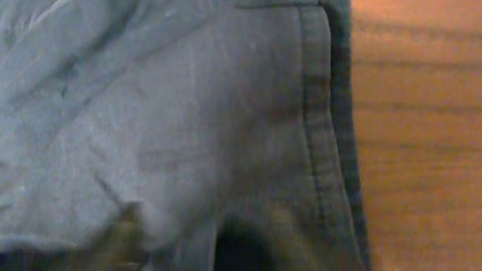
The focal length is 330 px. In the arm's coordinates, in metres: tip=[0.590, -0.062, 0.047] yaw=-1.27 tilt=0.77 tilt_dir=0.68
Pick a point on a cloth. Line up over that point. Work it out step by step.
Cloth: at (114, 83)
Going straight down, the gripper lands at: (245, 217)
Offset right in the picture ≈ -0.076 m
Offset up in the picture ≈ 0.072 m
Picture right, in the arm's axes = (cos(yaw), sin(yaw)) = (cos(-1.27), sin(-1.27)) = (0.296, -0.955)
Picture up, in the arm's axes = (-sin(yaw), cos(yaw)) = (0.955, 0.296)
Move = offset right · picture right + offset up · picture up = -0.076 · (0.296, -0.955) + 0.072 · (0.955, 0.296) = (0.046, 0.094) m
Target = tip + move = (0.590, -0.062) + (0.046, 0.094) = (0.636, 0.032) m
Length of the move = √(0.046² + 0.094²) = 0.105 m
Already lined up (within 0.02 m)? 0.105 ≥ 0.02, so no
